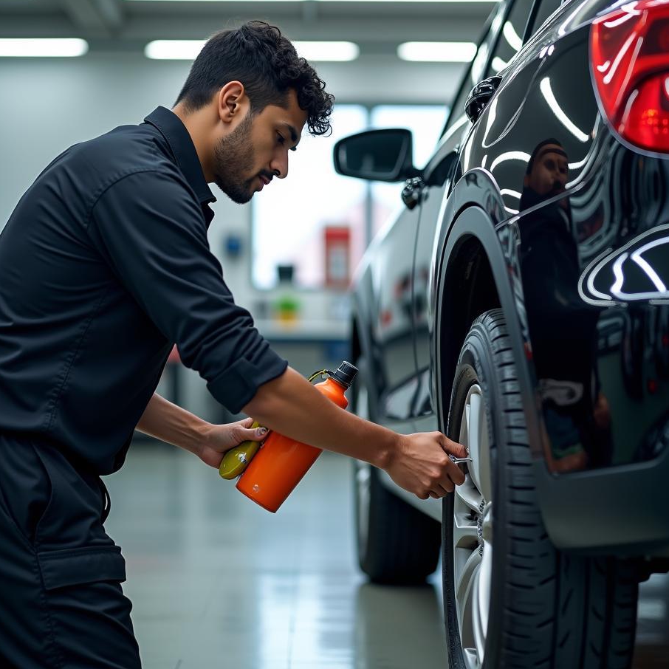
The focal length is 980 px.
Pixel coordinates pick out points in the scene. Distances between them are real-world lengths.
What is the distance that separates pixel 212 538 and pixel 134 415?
8.82 feet

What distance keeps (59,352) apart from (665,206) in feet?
3.11

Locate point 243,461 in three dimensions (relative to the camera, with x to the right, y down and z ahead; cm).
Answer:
(-17, 23, 180)

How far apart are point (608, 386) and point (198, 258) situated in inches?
26.2

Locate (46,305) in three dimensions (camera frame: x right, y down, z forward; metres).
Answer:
(-0.46, -0.05, 1.57)

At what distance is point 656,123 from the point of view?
1.16 meters

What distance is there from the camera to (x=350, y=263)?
10526 mm

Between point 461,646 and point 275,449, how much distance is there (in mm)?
467

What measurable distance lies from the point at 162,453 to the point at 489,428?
7660 mm

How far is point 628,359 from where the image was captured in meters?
1.12

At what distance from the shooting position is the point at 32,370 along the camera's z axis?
1.55m

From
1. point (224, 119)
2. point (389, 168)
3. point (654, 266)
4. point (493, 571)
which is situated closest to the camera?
point (654, 266)

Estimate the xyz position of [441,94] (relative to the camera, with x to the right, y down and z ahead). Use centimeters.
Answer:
(116, -259, 1061)

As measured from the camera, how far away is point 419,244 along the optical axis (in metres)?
2.41

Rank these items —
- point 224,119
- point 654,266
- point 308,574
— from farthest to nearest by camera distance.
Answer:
point 308,574, point 224,119, point 654,266

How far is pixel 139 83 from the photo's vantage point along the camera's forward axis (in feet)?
34.5

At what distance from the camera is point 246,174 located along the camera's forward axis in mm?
1759

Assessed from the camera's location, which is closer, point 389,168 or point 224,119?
point 224,119

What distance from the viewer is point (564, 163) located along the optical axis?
49.5 inches

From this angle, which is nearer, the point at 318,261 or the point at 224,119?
the point at 224,119

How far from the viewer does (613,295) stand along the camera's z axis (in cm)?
114

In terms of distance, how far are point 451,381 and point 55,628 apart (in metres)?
0.81

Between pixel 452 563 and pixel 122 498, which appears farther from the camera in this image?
pixel 122 498
